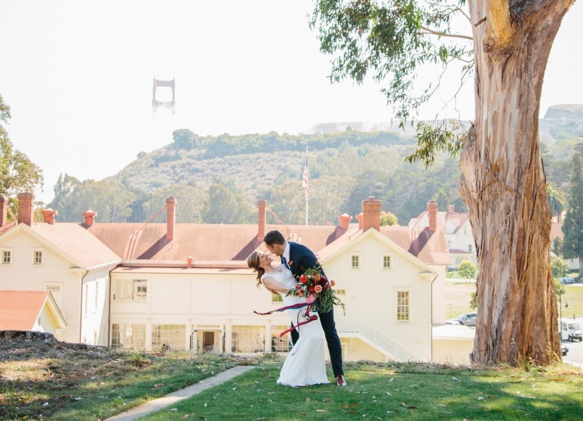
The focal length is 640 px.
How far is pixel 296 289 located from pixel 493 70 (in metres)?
7.20

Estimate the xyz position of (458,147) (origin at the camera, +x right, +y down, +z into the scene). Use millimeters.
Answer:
(4494, -1702, 17359)

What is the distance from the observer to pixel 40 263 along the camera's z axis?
111ft

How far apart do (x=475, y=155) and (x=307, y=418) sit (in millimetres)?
8526

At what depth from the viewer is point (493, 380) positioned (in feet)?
30.8

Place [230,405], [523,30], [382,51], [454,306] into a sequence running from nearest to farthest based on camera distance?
[230,405] < [523,30] < [382,51] < [454,306]

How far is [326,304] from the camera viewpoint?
822 cm

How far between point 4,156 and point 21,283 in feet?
44.8

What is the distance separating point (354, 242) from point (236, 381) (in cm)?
2655

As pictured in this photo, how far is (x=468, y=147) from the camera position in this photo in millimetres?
13977

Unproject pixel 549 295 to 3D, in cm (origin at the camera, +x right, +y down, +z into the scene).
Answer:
(503, 165, 1255)

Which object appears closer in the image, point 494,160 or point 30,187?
point 494,160

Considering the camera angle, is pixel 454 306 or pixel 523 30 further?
pixel 454 306

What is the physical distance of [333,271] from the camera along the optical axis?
117ft

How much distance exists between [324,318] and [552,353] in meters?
6.00

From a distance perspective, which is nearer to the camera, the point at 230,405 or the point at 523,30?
the point at 230,405

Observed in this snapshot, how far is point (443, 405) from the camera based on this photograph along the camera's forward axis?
24.1 feet

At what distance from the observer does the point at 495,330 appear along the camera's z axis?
12453mm

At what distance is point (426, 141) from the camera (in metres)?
17.6

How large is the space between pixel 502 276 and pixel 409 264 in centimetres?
2301

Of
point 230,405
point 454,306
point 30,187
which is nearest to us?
point 230,405

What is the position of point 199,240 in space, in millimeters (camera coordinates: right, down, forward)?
(-5837, 1918, 41031)

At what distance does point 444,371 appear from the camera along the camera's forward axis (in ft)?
34.8
